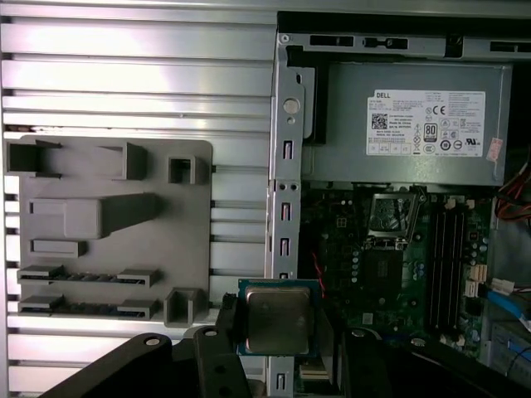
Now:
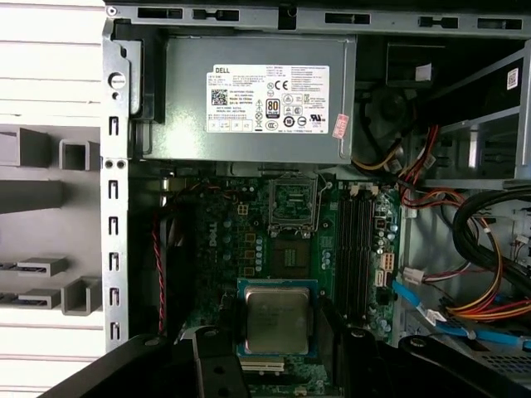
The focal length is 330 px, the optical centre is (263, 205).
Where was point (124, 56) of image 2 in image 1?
[299, 82]
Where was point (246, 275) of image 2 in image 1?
[341, 286]
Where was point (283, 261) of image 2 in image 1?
[376, 272]
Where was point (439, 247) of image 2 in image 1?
[524, 260]
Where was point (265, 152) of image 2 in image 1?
[421, 174]
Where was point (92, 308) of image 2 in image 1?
[194, 320]
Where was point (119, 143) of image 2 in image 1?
[293, 166]
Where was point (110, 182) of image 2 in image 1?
[283, 204]
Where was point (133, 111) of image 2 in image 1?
[306, 135]
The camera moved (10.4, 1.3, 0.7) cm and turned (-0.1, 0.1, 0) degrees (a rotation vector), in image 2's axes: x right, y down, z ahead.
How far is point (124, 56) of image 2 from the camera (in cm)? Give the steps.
Match in image 1: (299, 82)
Lens distortion: small
Corrected for the turn = (299, 82) rotated by (0.1, -0.1, 0) degrees = (298, 81)
Disparity in x = 298 - 124 = 174 px
Pixels from centre = 298 - 263 = 35 px
Depth = (focal length * move right - pixels from centre * move ahead) / disparity = (330 * 10.4 - 35 * 0.7) / 174 = (3432 - 24.5) / 174 = 3407.5 / 174 = 19.6 cm
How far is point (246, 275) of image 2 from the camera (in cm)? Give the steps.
Match in image 1: (341, 286)
Lens distortion: small
Corrected for the turn = (341, 286) rotated by (0.1, -0.1, 0) degrees = (340, 285)
Disparity in x = 340 - 246 = 94 px
Pixels from centre = 340 - 263 = 77 px
Depth = (focal length * move right - pixels from centre * move ahead) / disparity = (330 * 10.4 - 77 * 0.7) / 94 = (3432 - 53.9) / 94 = 3378.1 / 94 = 35.9 cm
